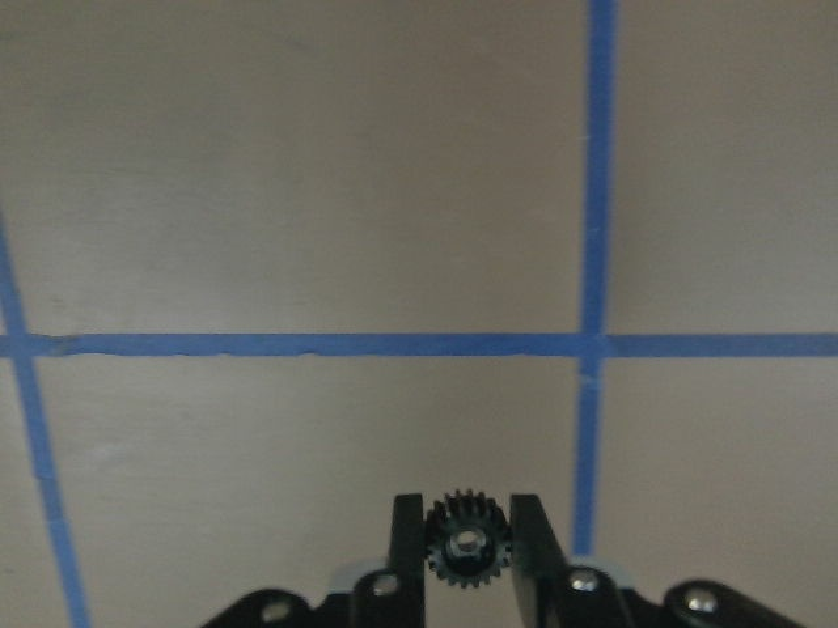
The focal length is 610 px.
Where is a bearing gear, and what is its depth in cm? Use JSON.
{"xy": [466, 529], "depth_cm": 14.0}
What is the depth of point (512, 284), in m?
0.24
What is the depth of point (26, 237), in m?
0.24
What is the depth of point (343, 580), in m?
0.28
